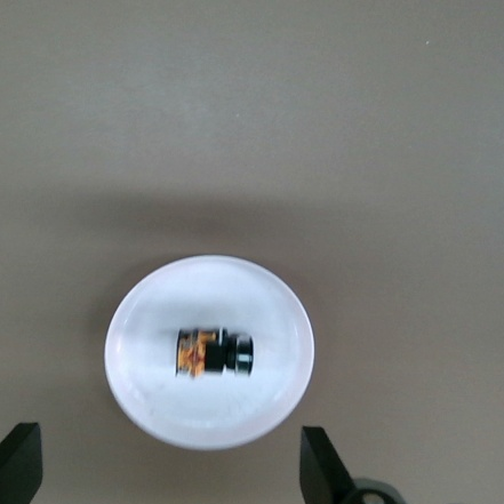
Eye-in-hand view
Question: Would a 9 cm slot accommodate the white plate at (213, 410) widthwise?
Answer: no

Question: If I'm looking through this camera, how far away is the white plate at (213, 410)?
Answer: 42.2 cm

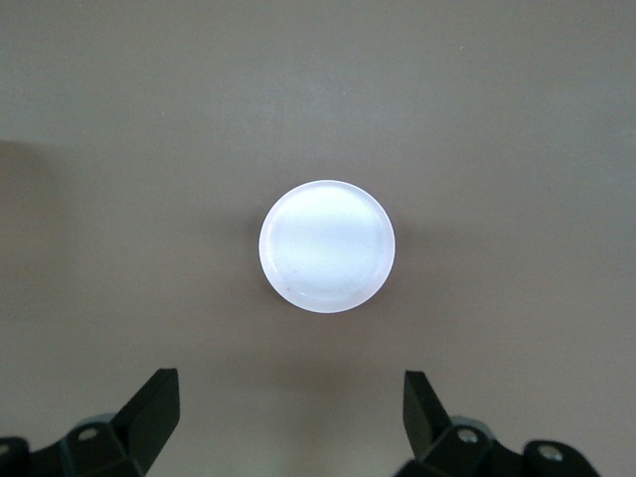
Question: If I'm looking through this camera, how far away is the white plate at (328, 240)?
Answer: 53.7 cm

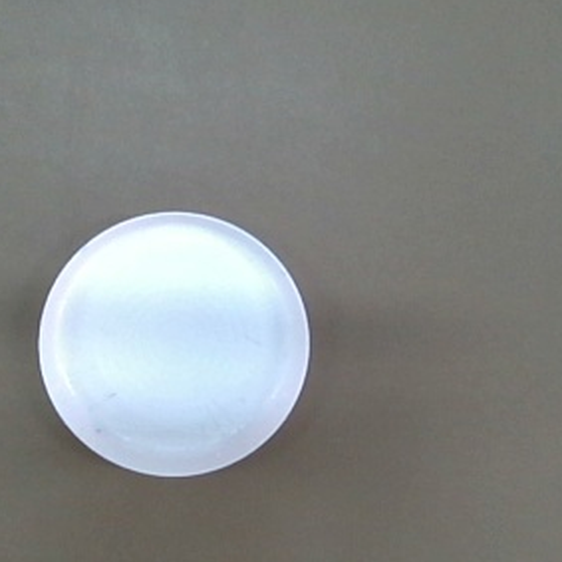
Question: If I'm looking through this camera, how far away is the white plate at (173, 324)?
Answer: 54.0 cm

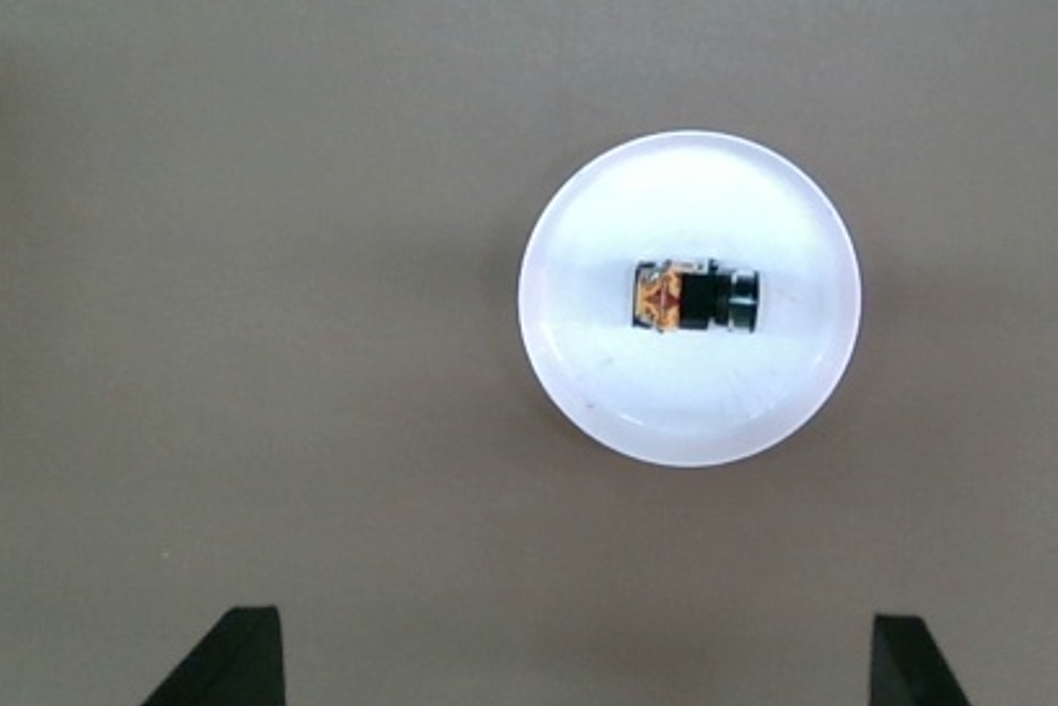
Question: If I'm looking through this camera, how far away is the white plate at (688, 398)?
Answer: 56.9 cm

